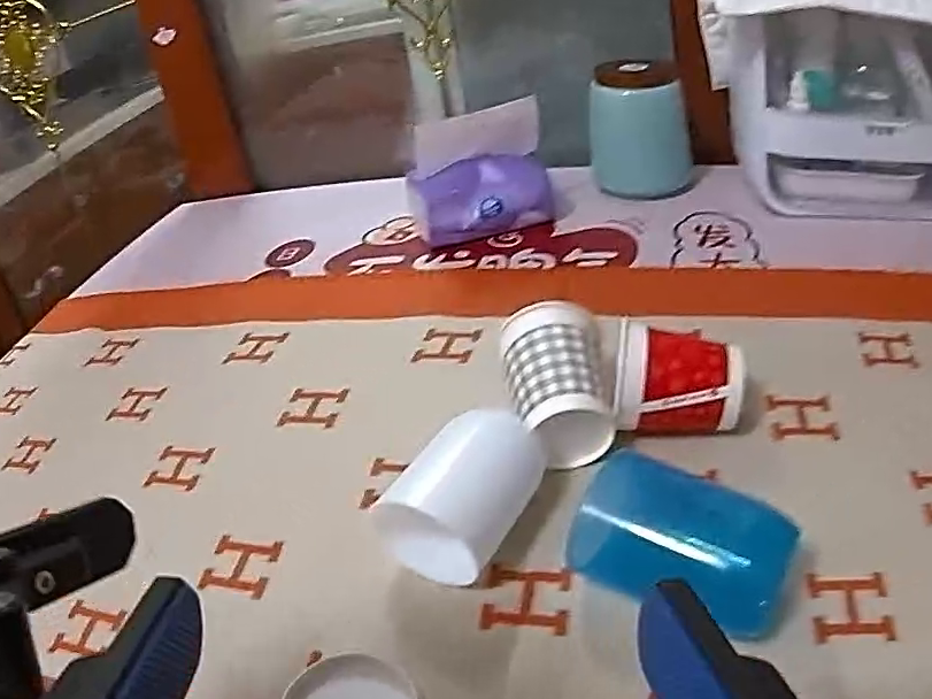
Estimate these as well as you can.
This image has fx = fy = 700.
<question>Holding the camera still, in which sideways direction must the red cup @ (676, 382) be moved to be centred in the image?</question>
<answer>left</answer>
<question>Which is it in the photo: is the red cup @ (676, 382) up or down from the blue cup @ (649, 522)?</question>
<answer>up</answer>
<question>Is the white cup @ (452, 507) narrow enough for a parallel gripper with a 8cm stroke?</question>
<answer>yep</answer>
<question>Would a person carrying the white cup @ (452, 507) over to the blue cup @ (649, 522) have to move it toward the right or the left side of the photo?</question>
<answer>right</answer>
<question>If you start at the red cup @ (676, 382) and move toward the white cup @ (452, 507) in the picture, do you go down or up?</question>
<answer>down</answer>
